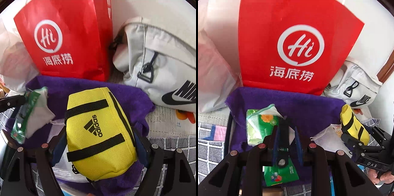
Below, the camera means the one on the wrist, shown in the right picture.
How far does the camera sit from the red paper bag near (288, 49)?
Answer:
0.147 m
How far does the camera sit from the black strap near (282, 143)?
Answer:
0.109 m
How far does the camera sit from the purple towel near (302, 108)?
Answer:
0.254 m
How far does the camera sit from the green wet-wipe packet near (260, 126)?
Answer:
0.145 m
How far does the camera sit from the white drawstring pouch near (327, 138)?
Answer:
0.186 m
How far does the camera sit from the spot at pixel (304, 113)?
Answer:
0.248 m
